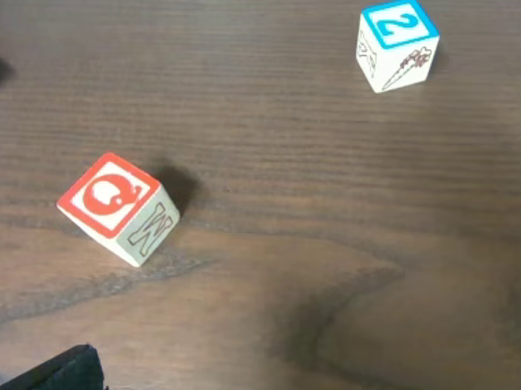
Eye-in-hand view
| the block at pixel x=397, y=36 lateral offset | 3.9 cm right |
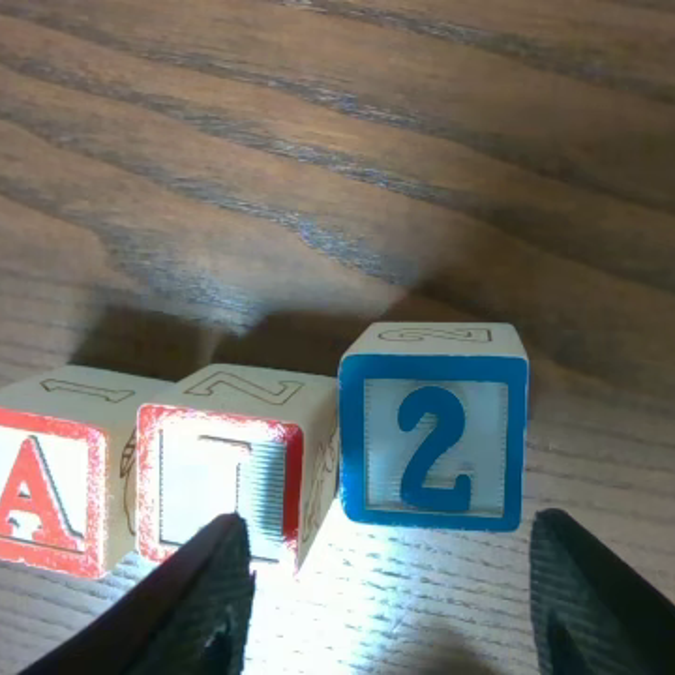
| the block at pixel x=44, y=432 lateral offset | 5.9 cm left |
